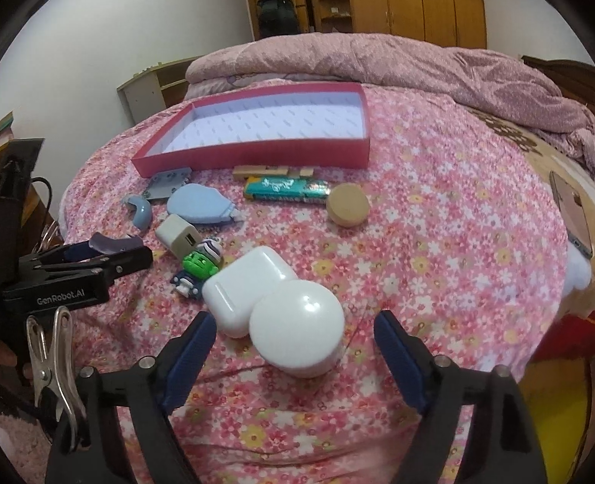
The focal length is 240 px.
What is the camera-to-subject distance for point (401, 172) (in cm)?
19.5

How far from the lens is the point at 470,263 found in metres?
0.133

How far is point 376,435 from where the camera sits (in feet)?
0.258

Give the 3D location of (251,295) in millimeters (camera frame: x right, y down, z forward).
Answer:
(-25, 29, 126)

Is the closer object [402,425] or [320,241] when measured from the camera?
[402,425]

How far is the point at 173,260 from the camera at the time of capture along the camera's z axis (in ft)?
0.560

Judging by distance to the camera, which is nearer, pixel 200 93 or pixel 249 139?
pixel 249 139

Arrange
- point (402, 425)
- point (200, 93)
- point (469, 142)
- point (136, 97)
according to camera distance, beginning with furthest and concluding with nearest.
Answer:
point (136, 97) → point (200, 93) → point (469, 142) → point (402, 425)

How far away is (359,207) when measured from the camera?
16.3 centimetres

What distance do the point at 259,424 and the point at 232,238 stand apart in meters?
0.131

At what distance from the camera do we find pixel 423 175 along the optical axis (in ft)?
0.623

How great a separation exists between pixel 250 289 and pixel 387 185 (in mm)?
141

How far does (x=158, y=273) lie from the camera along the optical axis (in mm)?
164

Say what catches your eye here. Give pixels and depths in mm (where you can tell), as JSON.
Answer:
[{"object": "white case", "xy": [250, 288], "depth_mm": 129}, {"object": "phone", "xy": [571, 219]}, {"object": "wooden disc", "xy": [347, 204], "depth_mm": 163}, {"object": "white round jar", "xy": [298, 330], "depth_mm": 89}, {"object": "green pack", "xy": [286, 188], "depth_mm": 187}]

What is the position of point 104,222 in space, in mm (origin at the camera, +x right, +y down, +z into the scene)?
(-237, -27, 218)

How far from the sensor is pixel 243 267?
13.8 centimetres

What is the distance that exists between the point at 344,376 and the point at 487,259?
127 millimetres

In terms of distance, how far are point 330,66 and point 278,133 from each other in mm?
582
